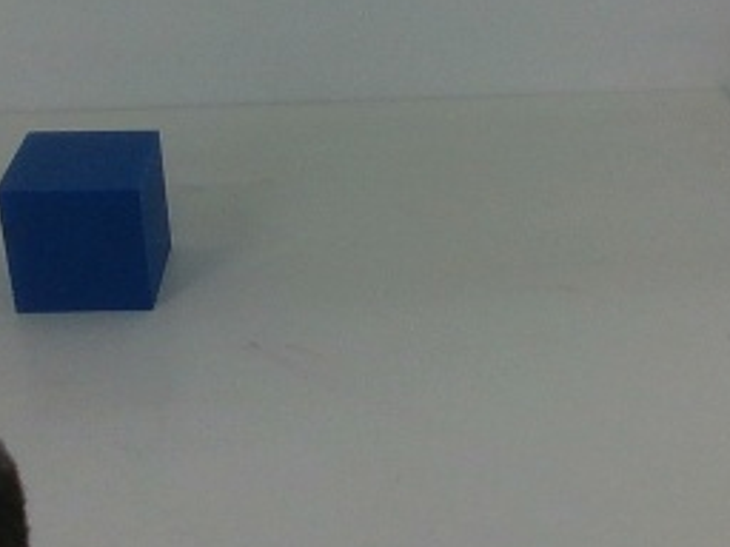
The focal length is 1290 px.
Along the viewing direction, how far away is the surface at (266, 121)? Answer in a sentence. The range from the camera to the surface at (266, 121) is 63.7 cm.
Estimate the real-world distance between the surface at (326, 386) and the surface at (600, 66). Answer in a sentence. The direct distance between the surface at (326, 386) and the surface at (600, 66) works out to 29.3 cm.
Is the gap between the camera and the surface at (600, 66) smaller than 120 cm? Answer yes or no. yes
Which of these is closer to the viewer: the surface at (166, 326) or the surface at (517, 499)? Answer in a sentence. Checking the surface at (166, 326) against the surface at (517, 499), the one with less depth is the surface at (517, 499).
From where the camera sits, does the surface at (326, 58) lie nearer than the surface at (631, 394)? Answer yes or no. no
